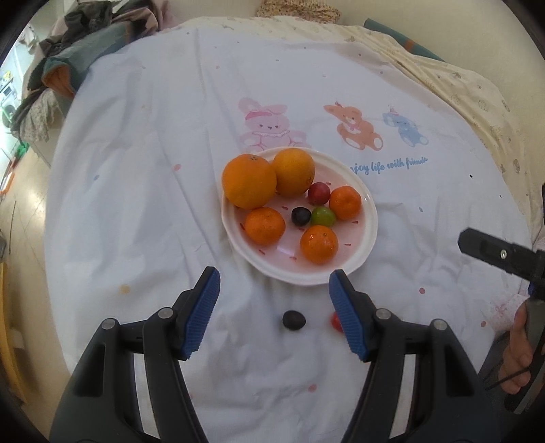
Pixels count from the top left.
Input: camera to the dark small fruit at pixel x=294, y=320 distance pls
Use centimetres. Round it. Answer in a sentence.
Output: Relative to the camera, the dark small fruit at pixel x=294, y=320 sits at a depth of 19 cm.
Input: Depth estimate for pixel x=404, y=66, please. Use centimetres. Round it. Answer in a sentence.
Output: The distance from the camera to pixel x=404, y=66 is 59 cm.
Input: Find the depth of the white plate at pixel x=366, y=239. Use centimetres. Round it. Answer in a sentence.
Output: The estimated depth of the white plate at pixel x=366, y=239 from the camera is 24 cm.
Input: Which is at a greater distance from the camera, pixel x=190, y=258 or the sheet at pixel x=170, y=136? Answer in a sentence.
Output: Of pixel x=190, y=258 and the sheet at pixel x=170, y=136, the one with the larger depth is the sheet at pixel x=170, y=136.
